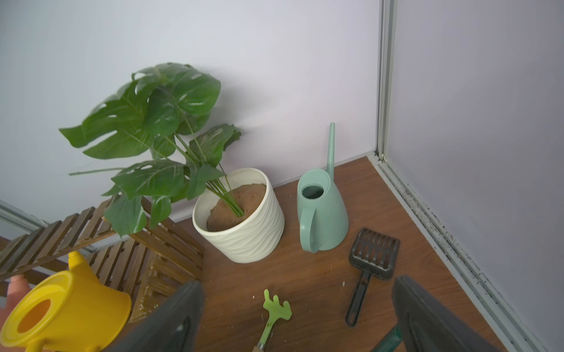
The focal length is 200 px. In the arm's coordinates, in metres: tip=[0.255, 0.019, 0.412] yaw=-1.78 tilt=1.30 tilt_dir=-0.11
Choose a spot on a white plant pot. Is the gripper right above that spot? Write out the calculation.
White plant pot: at (245, 242)
Going straight down, the gripper lands: below the image
Error right in the image ≈ -0.204 m
Error up in the image ≈ 0.206 m
Image right, in the arm's axes = (cos(yaw), sin(yaw)) = (cos(-1.78), sin(-1.78)) = (-0.208, -0.978)
Image up, in the arm's axes = (-sin(yaw), cos(yaw)) = (0.978, -0.208)
Move = error right * image right + error up * image up = -0.204 * (-0.208, -0.978) + 0.206 * (0.978, -0.208) = (0.244, 0.157) m
Goal = tip + move = (0.255, 0.019) + (0.244, 0.157) = (0.499, 0.176) m
Distance to move = sqrt(0.244^2 + 0.157^2) = 0.290 m
Lined up (within 0.02 m)? 0.290 >= 0.02, so no
